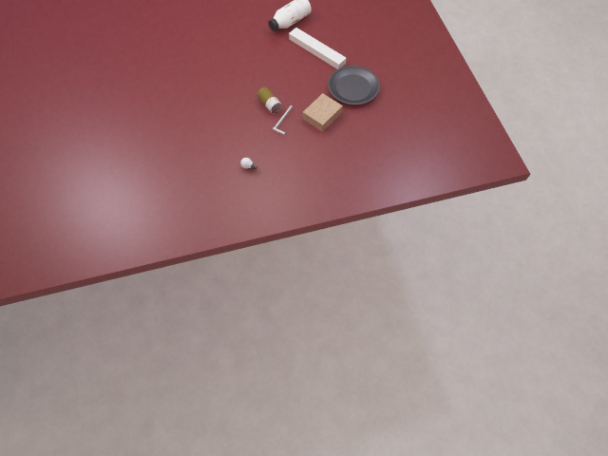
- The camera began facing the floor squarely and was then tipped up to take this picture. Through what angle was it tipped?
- About 27°.
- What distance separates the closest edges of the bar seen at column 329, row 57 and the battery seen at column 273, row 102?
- About 18.0 cm.
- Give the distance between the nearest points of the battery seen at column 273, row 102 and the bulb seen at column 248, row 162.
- About 14.6 cm.
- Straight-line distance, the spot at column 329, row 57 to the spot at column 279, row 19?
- About 17.6 cm.
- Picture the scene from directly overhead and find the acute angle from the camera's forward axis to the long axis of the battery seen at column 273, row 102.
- About 36°.
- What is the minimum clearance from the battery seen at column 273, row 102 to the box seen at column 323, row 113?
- About 6.0 cm.
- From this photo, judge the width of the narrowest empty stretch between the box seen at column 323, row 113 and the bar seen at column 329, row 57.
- About 11.3 cm.
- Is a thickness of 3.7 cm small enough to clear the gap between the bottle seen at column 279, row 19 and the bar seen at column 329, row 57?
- No.
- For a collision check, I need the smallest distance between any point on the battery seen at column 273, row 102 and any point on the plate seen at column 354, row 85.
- About 12.8 cm.
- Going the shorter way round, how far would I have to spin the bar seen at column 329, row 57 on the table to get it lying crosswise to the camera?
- About 41°.
